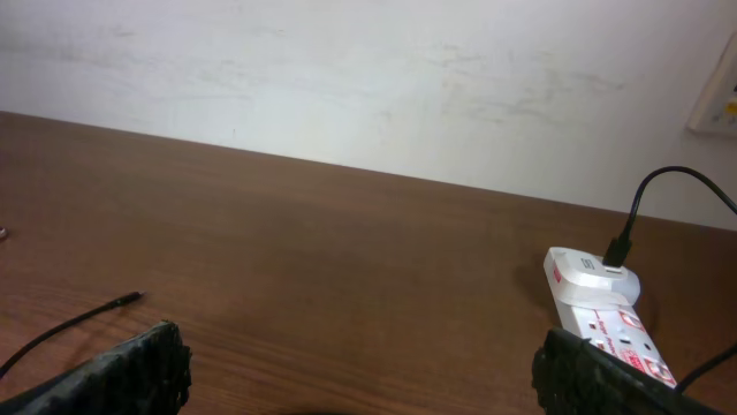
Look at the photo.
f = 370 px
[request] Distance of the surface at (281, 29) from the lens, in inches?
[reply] 22.1in.
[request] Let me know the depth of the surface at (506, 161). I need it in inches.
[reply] 23.0in.
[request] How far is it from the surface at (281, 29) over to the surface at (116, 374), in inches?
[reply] 22.8in.
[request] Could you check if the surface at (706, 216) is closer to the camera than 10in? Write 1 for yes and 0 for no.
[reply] 0
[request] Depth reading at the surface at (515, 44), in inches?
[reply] 20.0in.
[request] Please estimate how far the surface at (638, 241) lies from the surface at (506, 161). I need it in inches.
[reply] 8.2in.
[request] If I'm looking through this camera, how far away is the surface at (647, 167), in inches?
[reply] 21.5in.
